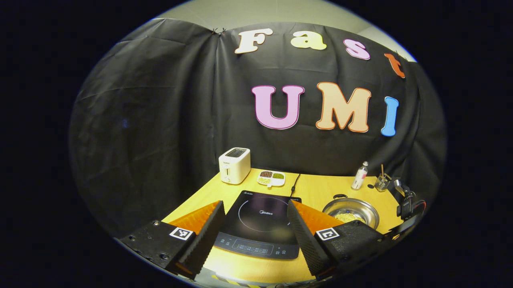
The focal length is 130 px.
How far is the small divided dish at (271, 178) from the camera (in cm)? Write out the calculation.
True size ≈ 16.0 cm
Edge pixels: (257, 179), (285, 179)
Size in pixels = 285 - 257 = 28 px
Distance from the camera = focal length × true size / size in pixels = 130 × 16.0 / 28 = 74.3 cm
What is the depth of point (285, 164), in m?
0.806
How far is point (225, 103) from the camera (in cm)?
81.2
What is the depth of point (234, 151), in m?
0.743
